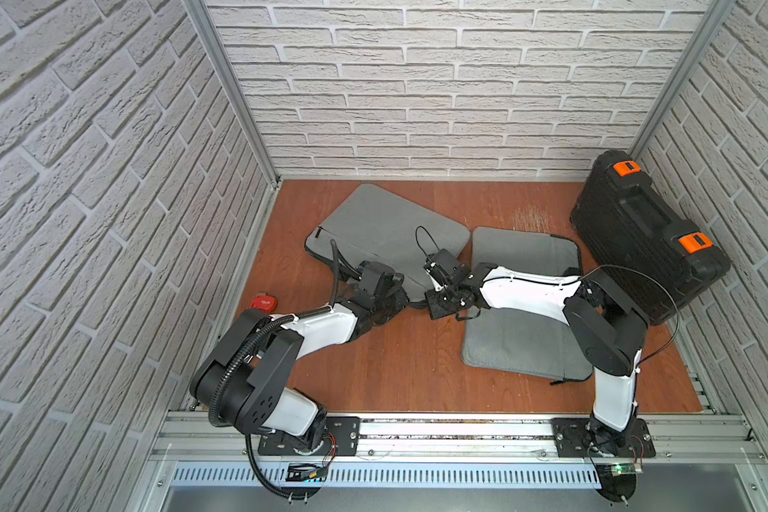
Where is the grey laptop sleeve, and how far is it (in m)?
(542, 346), 0.846 m
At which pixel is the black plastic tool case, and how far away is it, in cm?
(622, 221), 87.7 cm
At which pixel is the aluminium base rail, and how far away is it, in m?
(388, 437), 0.765 m
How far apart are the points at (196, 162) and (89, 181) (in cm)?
28.4
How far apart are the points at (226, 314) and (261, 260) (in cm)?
16.4
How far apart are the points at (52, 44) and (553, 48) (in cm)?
97.0
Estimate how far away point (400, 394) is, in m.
0.811
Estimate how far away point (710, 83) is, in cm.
87.6
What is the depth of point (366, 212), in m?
1.109
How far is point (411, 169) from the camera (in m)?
1.242
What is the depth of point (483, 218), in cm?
114.1
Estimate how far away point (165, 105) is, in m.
0.753
